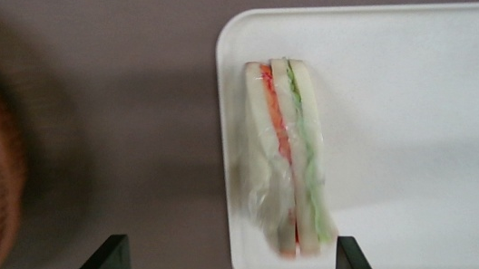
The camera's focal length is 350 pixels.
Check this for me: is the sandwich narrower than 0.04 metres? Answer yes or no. No.
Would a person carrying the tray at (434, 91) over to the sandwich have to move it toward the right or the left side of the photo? Left.
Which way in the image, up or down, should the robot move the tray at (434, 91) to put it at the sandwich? Down.
